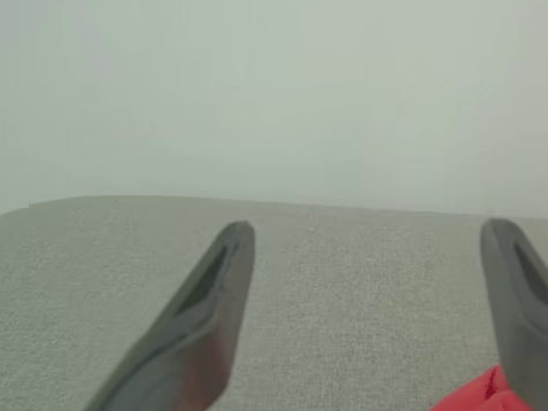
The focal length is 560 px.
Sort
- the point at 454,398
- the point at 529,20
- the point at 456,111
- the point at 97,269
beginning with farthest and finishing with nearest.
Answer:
the point at 456,111
the point at 529,20
the point at 97,269
the point at 454,398

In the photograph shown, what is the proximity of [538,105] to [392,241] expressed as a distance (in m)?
0.288

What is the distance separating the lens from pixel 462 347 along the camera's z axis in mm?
292

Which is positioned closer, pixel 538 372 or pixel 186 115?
pixel 538 372

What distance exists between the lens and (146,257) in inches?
16.34

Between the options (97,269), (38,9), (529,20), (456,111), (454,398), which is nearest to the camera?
(454,398)

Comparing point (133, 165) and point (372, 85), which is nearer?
point (372, 85)

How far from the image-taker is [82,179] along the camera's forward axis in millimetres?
715

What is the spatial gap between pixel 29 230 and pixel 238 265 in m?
0.425

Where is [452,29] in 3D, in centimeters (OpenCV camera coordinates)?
(18.7, -18.6, 56.3)

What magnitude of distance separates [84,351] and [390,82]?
420 millimetres

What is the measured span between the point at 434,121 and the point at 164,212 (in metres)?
0.309

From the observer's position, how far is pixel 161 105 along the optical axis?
0.659 m

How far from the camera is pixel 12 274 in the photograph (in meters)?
0.410

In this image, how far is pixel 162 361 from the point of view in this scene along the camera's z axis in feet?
0.258

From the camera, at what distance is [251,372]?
289 millimetres

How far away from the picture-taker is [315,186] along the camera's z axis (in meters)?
0.659

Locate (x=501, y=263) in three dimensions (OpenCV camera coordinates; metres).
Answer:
(0.039, 0.010, 0.090)

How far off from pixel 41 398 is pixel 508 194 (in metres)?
0.519

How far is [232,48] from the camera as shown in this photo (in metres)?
0.618

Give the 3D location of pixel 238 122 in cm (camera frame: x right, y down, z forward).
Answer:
(-3.8, -9.5, 64.7)

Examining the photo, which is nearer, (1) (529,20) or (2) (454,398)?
(2) (454,398)

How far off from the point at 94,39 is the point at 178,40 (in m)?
0.095
